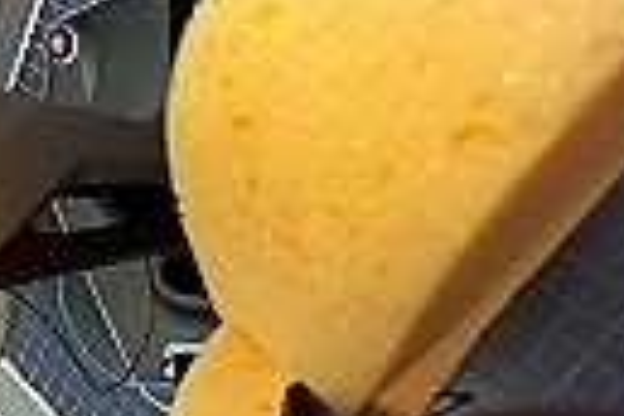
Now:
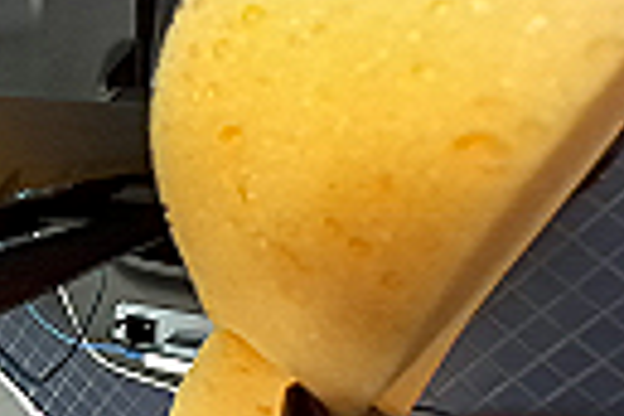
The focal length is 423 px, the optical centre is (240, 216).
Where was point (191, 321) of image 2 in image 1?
hidden
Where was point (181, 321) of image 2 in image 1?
hidden
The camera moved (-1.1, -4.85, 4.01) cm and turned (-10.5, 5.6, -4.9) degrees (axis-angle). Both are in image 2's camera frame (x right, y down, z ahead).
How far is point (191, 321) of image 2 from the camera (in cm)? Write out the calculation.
In image 1: hidden, so can't triangulate
Depth by eye ≈ 43.5 cm
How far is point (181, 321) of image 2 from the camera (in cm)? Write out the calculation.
In image 1: hidden, so can't triangulate
Depth by eye ≈ 43.8 cm
